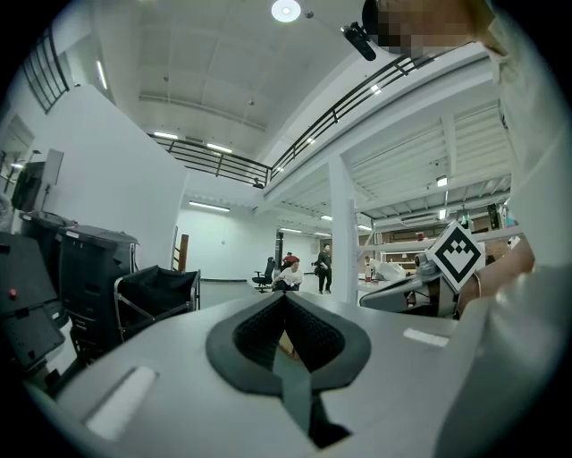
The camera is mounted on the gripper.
Guess how far the surface at (398,278) is from the lens.
(1) 0.50 metres
(2) 0.75 metres
(3) 1.13 metres
(4) 0.33 metres
Answer:
3
Estimate how far from the lens the surface at (244,209) is.
(1) 7.52 metres
(2) 4.65 metres
(3) 12.16 metres
Answer:
2
Which one is less deep in the scene, the surface at (357,297) or the surface at (248,266)?
(1) the surface at (248,266)
(2) the surface at (357,297)
Answer:
2
